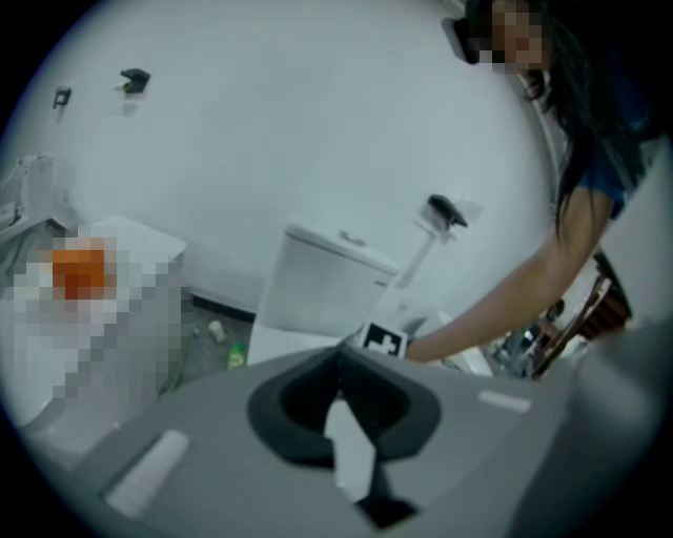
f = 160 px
### Please compute the straight-line distance between the black fitting @ (x=445, y=209) and the cistern @ (x=326, y=278). [mm]
The straight-line distance between the black fitting @ (x=445, y=209) and the cistern @ (x=326, y=278) is 773 millimetres.

### Compare the depth of the black fitting @ (x=445, y=209) and the cistern @ (x=326, y=278); which is closer to the camera?
Comparing the black fitting @ (x=445, y=209) with the cistern @ (x=326, y=278), the nearer to the camera is the cistern.

### Is point (x=467, y=294) nearer to the point the photo was taken from than point (x=421, y=147)? Yes or no?
No

### What is the distance between the camera and point (x=307, y=174) in mm?
The estimated depth of point (x=307, y=174) from the camera is 578 millimetres.

### What distance separates point (x=240, y=156) from the camera in mm?
In camera coordinates, point (x=240, y=156) has a depth of 480 millimetres.

### Which is the far one, point (x=340, y=214) or point (x=299, y=251)?
Of point (x=340, y=214) and point (x=299, y=251), the more remote from the camera is point (x=340, y=214).

### How far does point (x=309, y=332) lie from the point of view of this shot in mm?
The distance between the camera and point (x=309, y=332) comes out to 490 millimetres.

